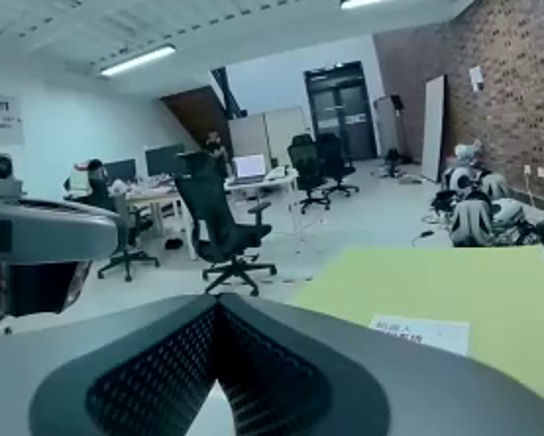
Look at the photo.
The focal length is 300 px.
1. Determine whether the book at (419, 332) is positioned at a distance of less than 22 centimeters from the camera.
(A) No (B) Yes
(A) No
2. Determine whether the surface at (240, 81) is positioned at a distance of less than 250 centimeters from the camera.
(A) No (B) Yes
(A) No
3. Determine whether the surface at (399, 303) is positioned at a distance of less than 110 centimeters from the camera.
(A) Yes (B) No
(A) Yes
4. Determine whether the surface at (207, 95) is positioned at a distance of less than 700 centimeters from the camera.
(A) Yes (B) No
(A) Yes
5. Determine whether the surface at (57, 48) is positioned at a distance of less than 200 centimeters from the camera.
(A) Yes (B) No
(B) No
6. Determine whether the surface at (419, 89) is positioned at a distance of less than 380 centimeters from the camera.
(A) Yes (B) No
(B) No
